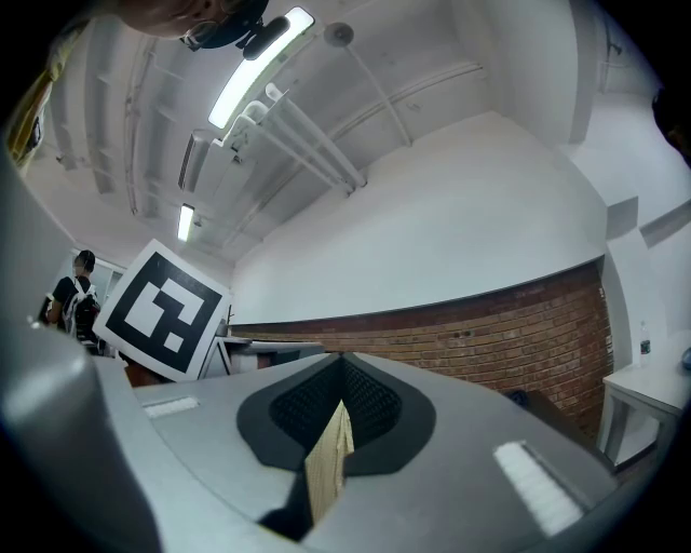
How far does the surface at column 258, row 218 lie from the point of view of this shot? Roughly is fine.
8 ft
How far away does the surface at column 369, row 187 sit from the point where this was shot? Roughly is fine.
5 ft
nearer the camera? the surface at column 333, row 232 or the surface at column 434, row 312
the surface at column 434, row 312
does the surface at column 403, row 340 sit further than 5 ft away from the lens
no
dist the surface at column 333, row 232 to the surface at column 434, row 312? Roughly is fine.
4 ft
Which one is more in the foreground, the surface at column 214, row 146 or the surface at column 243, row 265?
the surface at column 214, row 146
